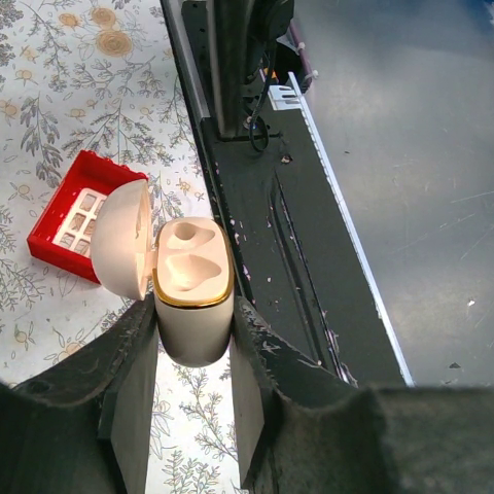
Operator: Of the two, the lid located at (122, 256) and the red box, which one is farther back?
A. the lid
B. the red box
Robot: B
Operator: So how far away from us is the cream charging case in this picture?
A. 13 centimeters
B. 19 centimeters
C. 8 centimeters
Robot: A
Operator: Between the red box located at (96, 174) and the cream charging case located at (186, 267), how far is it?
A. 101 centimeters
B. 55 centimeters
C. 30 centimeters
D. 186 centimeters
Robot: C
